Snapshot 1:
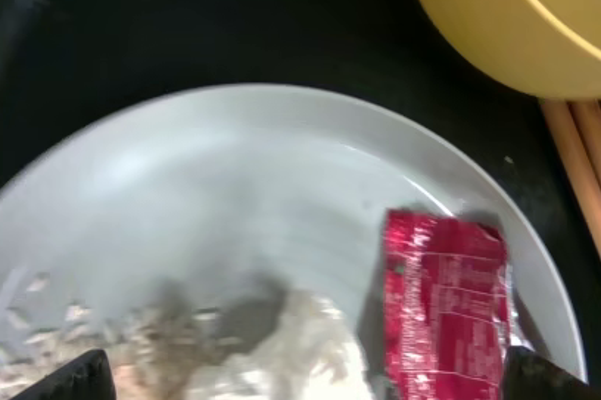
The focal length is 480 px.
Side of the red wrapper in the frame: right.
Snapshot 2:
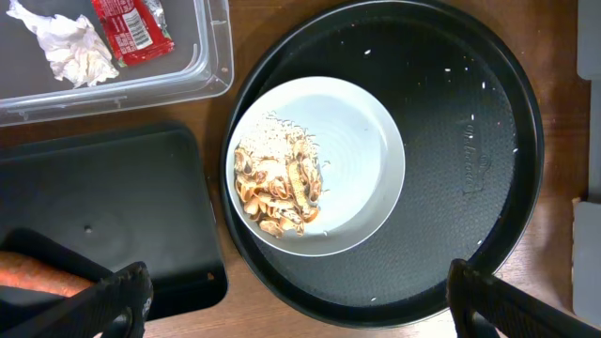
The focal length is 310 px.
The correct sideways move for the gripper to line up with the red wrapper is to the left.
